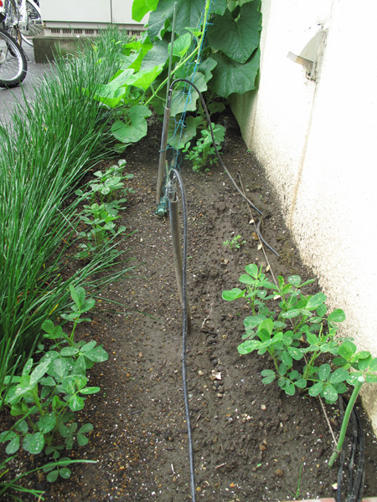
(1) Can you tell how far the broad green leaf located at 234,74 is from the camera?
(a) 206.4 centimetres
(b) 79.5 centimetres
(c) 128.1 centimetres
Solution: (a)
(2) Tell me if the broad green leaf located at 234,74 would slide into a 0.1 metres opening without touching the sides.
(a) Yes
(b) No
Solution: (b)
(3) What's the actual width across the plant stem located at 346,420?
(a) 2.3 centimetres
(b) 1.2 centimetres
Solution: (b)
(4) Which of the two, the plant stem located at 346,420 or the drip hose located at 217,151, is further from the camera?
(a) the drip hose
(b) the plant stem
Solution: (a)
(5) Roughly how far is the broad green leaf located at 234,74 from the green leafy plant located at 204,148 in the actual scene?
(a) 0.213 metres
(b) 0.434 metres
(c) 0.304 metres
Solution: (c)
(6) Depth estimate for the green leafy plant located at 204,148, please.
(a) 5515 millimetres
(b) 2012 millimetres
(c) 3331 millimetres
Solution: (b)
